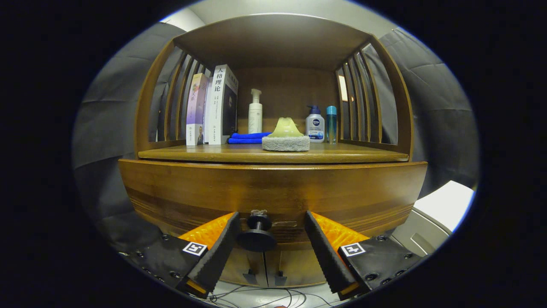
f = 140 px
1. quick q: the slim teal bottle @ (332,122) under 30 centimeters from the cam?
No.
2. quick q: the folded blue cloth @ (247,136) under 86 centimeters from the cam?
Yes.
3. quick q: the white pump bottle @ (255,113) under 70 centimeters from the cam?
Yes.
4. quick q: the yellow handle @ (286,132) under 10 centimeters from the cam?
No.
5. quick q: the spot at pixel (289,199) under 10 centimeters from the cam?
No.
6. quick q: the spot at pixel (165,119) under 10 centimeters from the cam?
No.
